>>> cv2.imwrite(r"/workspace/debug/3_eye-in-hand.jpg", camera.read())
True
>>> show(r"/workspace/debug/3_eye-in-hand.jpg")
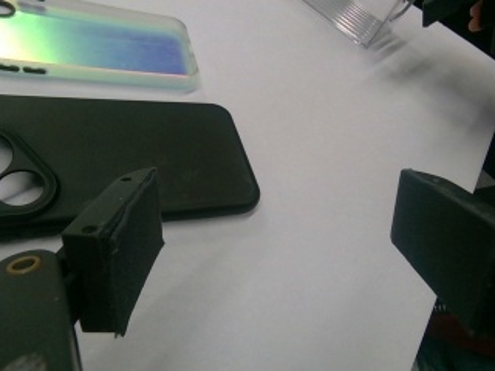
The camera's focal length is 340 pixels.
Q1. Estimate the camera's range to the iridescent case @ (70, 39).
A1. About 8.6 in.

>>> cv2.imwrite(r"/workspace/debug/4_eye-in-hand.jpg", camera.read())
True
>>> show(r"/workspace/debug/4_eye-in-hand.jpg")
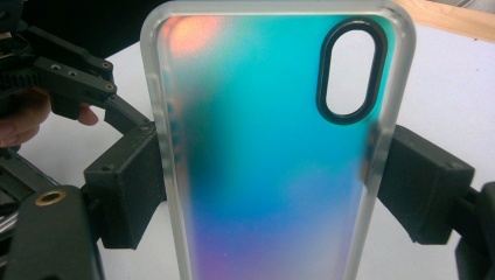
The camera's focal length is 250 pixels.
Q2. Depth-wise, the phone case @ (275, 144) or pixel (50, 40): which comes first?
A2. The phone case @ (275, 144).

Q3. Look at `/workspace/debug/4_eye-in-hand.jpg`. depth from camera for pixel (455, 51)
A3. About 11.2 in.

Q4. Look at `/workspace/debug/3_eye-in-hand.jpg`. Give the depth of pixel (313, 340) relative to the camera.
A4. About 6.3 in.

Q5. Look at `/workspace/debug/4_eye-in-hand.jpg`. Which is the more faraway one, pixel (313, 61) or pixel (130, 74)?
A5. Pixel (130, 74).

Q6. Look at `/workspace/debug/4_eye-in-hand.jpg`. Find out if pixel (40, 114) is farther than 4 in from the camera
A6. Yes.

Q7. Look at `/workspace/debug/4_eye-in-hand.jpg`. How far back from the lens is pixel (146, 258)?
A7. About 8.1 in.

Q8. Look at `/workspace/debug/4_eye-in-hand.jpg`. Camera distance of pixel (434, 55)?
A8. About 11.3 in.

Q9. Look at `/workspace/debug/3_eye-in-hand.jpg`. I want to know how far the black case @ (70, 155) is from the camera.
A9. About 6.2 in.

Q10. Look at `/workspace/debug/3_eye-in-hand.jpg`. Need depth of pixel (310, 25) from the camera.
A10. About 13.8 in.

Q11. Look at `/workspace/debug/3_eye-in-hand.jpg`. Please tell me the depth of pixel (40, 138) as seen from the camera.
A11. About 6.2 in.

